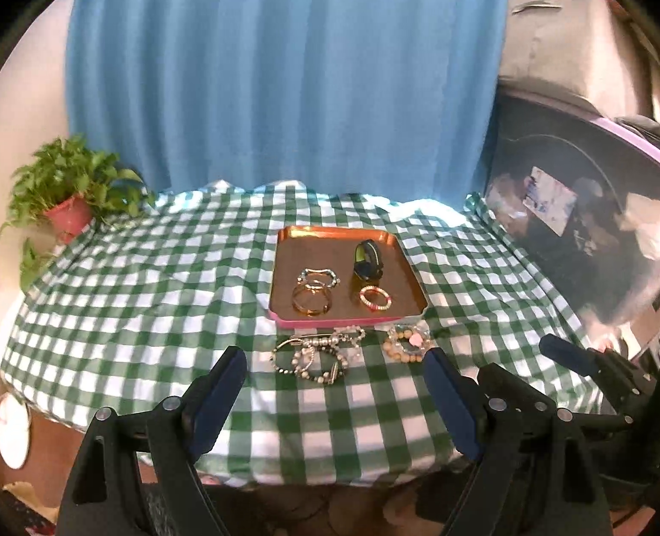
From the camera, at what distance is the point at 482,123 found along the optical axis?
522 mm

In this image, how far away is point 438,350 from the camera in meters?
0.11

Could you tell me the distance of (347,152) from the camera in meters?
0.61

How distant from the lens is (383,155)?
616mm

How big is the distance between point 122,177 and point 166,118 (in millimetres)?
198

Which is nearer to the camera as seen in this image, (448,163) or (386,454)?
(386,454)

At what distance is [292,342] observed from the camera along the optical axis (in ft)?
1.16

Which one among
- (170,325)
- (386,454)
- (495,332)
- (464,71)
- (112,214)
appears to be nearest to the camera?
(386,454)

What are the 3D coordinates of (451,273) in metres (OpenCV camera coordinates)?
(0.251, 0.010, 0.504)

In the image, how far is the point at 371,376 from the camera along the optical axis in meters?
0.32

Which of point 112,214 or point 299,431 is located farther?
point 112,214

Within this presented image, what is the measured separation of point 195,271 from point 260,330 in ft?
0.63

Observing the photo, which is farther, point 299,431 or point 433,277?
point 433,277

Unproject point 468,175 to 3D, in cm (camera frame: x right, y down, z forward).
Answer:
(37.9, -25.7, 62.0)

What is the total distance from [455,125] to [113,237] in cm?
94.2

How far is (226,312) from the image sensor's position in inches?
14.80

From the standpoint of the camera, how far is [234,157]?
63.2 cm

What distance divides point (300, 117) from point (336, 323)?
52.7 cm

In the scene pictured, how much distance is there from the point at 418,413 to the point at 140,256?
0.59 meters

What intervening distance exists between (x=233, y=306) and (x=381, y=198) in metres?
0.54

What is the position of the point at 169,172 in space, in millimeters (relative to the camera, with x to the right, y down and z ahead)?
(-439, -265, 589)

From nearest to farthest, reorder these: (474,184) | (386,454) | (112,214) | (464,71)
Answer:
(386,454) < (464,71) < (112,214) < (474,184)

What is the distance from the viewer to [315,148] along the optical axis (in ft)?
2.03
